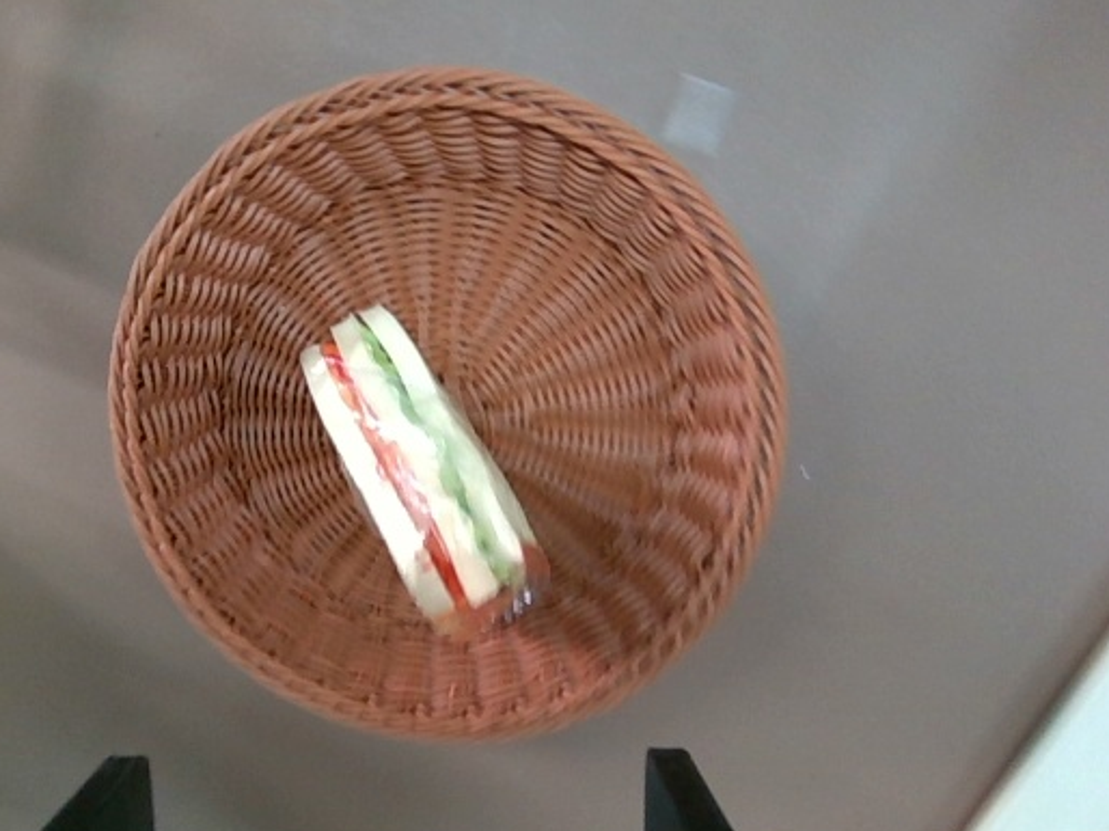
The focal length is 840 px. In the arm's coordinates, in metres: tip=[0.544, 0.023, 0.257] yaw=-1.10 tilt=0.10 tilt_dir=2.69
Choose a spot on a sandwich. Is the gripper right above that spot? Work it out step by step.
Sandwich: at (417, 467)
Spot straight below the gripper: (453, 500)
Error right in the picture: about -0.016 m
Error up in the picture: about 0.009 m
Picture right, in the arm's axes = (cos(yaw), sin(yaw)) = (cos(-1.10), sin(-1.10)) = (0.454, -0.891)
Picture up, in the arm's axes = (-sin(yaw), cos(yaw)) = (0.891, 0.454)
Move = error right * picture right + error up * picture up = -0.016 * (0.454, -0.891) + 0.009 * (0.891, 0.454) = (0.001, 0.018) m
Target = tip + move = (0.544, 0.023) + (0.001, 0.018) = (0.545, 0.041) m
Length of the move = sqrt(0.001^2 + 0.018^2) = 0.018 m
Lined up (within 0.02 m)? 0.018 < 0.02, so yes
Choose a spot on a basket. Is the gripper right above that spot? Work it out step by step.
Basket: at (665, 316)
Spot straight below the gripper: (453, 500)
Error right in the picture: about 0.092 m
Error up in the picture: about 0.063 m
Picture right, in the arm's axes = (cos(yaw), sin(yaw)) = (cos(-1.10), sin(-1.10)) = (0.454, -0.891)
Picture up, in the arm's axes = (-sin(yaw), cos(yaw)) = (0.891, 0.454)
Move = error right * picture right + error up * picture up = 0.092 * (0.454, -0.891) + 0.063 * (0.891, 0.454) = (0.098, -0.053) m
Target = tip + move = (0.544, 0.023) + (0.098, -0.053) = (0.642, -0.030) m
Length of the move = sqrt(0.098^2 + (-0.053)^2) = 0.111 m
Lined up (within 0.02 m)? 0.111 >= 0.02, so no
